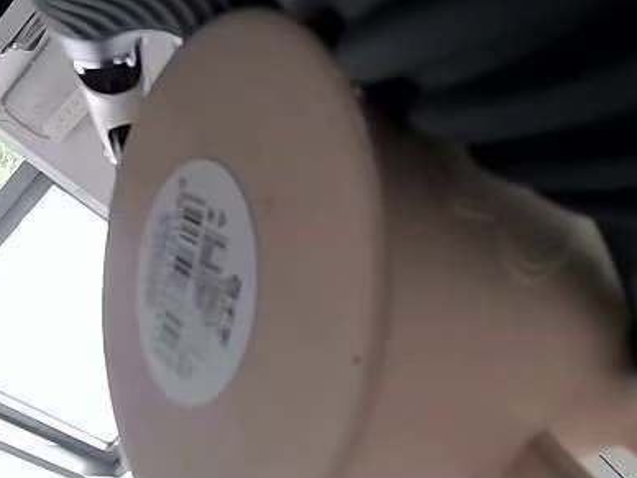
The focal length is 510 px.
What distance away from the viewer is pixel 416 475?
2.64 inches

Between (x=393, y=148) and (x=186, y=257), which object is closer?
(x=393, y=148)

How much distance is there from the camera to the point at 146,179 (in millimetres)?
93

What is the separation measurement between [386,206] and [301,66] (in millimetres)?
22

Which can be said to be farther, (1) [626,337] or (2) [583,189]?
(1) [626,337]

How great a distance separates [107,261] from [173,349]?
31mm

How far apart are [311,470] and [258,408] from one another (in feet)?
0.037

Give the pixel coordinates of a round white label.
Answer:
(196, 283)

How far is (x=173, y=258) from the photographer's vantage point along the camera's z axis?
85 millimetres

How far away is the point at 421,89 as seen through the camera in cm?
6.0

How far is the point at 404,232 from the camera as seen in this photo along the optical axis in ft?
0.196

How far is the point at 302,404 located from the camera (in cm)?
6.3

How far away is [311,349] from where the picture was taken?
6.2 cm

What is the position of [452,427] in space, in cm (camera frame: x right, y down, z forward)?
(1.9, 2.7, 7.0)

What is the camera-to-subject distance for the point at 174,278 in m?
0.085

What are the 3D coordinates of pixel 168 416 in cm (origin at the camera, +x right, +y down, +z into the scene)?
(-2.5, 3.0, 8.3)

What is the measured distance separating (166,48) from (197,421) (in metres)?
0.117
